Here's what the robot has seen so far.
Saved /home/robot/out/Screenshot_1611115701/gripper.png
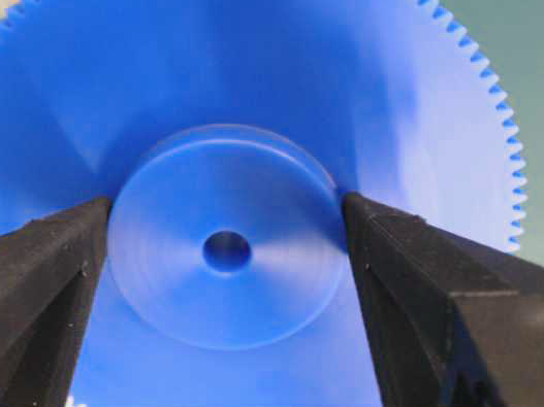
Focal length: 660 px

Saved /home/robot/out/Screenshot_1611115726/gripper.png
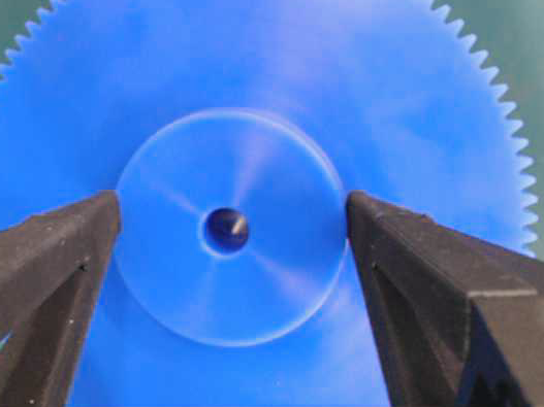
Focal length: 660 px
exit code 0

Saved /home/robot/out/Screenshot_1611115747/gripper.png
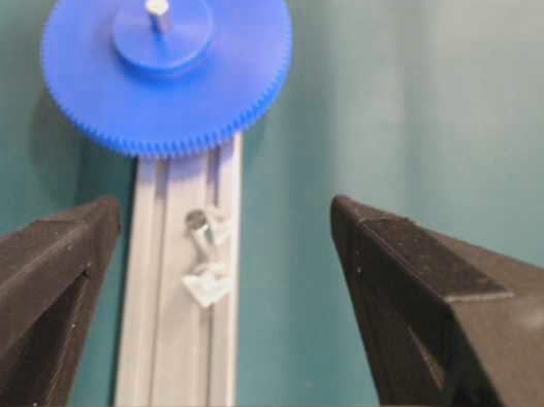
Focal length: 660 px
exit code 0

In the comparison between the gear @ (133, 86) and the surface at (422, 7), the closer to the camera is the gear @ (133, 86).
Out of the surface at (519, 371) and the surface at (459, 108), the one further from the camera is the surface at (459, 108).
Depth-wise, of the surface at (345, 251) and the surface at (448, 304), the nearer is the surface at (448, 304).
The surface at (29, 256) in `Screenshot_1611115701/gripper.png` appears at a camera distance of 116 mm.
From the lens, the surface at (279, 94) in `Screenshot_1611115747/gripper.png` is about 438 mm away.
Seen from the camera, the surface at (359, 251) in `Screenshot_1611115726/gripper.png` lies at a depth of 152 mm.
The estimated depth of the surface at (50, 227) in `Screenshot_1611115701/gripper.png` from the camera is 133 mm.
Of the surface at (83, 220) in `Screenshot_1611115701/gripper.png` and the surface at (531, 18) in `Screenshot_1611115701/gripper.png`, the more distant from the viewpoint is the surface at (531, 18) in `Screenshot_1611115701/gripper.png`.
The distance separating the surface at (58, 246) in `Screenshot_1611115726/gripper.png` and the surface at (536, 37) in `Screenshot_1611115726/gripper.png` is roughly 179 mm.
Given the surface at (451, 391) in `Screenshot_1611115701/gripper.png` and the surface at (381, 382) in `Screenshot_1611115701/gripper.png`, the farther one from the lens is the surface at (381, 382) in `Screenshot_1611115701/gripper.png`.
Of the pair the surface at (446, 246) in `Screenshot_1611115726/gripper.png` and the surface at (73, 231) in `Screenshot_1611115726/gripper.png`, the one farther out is the surface at (73, 231) in `Screenshot_1611115726/gripper.png`.
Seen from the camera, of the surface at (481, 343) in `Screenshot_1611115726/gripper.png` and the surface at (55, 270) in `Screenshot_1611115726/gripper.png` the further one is the surface at (55, 270) in `Screenshot_1611115726/gripper.png`.
